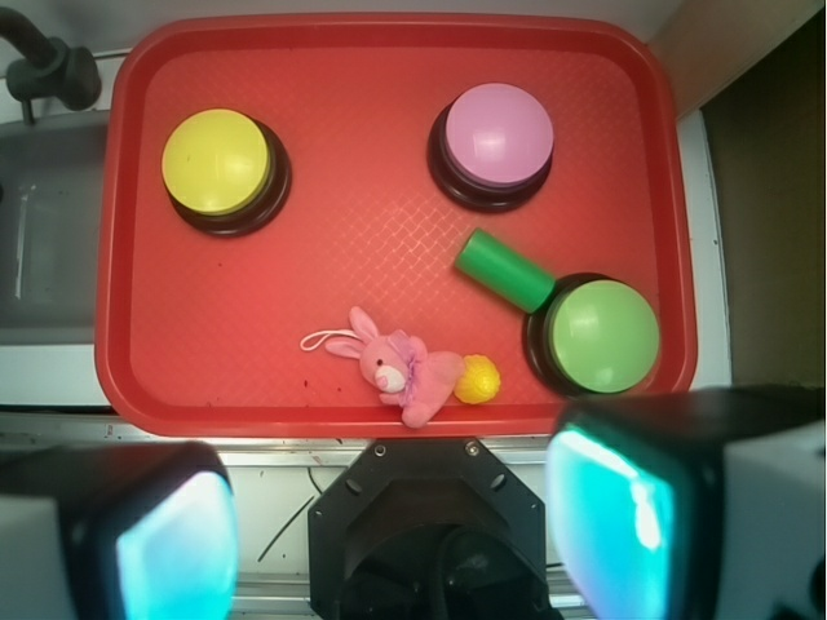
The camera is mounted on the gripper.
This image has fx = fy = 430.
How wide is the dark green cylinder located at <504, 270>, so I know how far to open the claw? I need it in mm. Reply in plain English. Edge to edge, the dark green cylinder located at <504, 270> spans 28 mm.
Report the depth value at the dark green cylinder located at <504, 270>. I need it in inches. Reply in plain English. The camera is separated from the dark green cylinder located at <504, 270> by 10.5 in.
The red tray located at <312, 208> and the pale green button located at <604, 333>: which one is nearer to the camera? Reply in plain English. Out of the red tray located at <312, 208> and the pale green button located at <604, 333>, closest to the camera is the pale green button.
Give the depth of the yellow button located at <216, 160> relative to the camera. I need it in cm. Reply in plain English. In this image, the depth of the yellow button located at <216, 160> is roughly 27.0 cm.
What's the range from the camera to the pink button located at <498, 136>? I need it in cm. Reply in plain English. The pink button located at <498, 136> has a depth from the camera of 27.2 cm.
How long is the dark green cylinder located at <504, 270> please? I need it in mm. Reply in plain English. Taking its longest dimension, the dark green cylinder located at <504, 270> measures about 62 mm.
